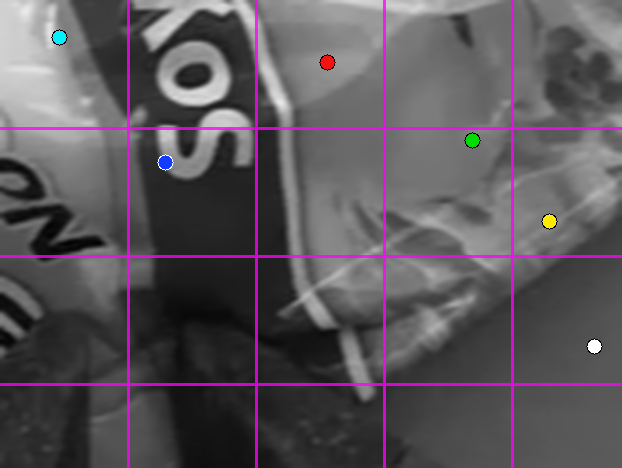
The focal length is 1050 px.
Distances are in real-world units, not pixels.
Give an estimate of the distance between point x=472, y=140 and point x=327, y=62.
1.8cm

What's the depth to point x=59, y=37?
8.8cm

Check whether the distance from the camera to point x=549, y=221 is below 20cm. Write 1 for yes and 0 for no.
1

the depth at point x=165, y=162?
9.2cm

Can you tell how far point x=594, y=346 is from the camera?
12.6cm

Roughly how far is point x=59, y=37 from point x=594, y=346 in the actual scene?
7.0cm

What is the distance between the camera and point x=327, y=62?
9.7cm

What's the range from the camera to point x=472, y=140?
10.7cm

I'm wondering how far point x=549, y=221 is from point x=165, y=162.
4.0cm

